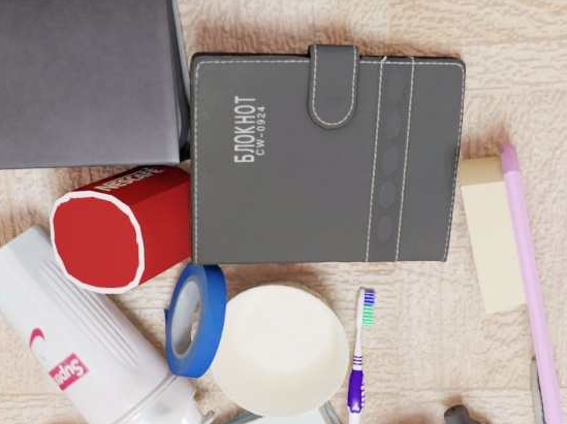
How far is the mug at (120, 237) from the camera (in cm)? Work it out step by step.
Edge pixels: (50, 230), (190, 230)
True size ~ 11.0 cm
Size in the image = 190 - 50 = 140 px
Focal length ~ 950 px
Distance from the camera = focal length * true size / size in the image = 950 * 11.0 / 140 = 74.6 cm
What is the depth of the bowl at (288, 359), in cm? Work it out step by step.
Edge pixels: (212, 359), (350, 359)
True size ~ 11.4 cm
Size in the image = 350 - 212 = 138 px
Distance from the camera = focal length * true size / size in the image = 950 * 11.4 / 138 = 78.5 cm
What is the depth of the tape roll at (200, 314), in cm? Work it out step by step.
Edge pixels: (201, 265), (187, 377)
True size ~ 9.1 cm
Size in the image = sqrt((201 - 187)**2 + (377 - 265)**2) = 113 px
Distance from the camera = focal length * true size / size in the image = 950 * 9.1 / 113 = 76.5 cm
